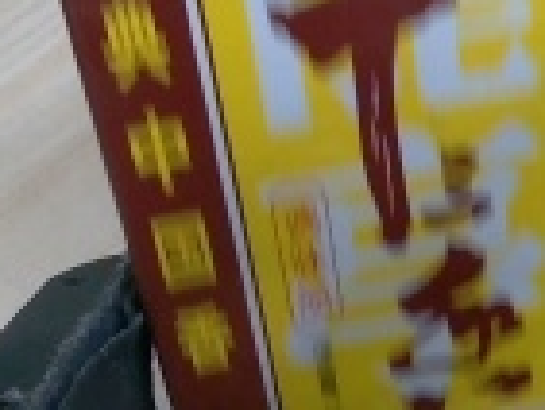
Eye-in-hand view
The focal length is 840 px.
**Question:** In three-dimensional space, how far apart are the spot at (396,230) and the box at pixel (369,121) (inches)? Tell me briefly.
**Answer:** The distance of the spot at (396,230) from the box at pixel (369,121) is about 0.4 in.

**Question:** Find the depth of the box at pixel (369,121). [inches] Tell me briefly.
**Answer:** Looking through the camera, the box at pixel (369,121) is about 3.0 in away.

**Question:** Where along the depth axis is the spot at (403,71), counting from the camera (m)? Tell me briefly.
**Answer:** From the viewpoint of this photo, the spot at (403,71) is 0.074 m away.

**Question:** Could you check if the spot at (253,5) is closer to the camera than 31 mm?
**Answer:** no

